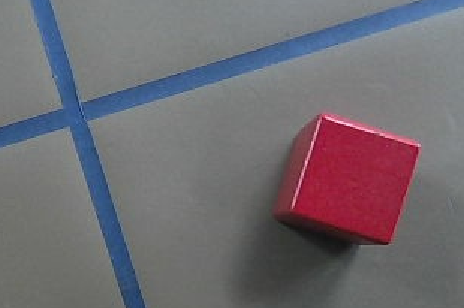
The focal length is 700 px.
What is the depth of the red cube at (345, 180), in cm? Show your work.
Real size: about 5.9 cm
Endpoints: (288, 161), (406, 200)
Apparent size = sqrt((406 - 288)^2 + (200 - 161)^2) = 124 px
Depth = focal length * real size / apparent size = 700 * 5.9 / 124 = 33.3 cm
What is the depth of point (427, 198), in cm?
36.2
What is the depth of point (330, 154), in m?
0.312
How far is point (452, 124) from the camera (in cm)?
36.3
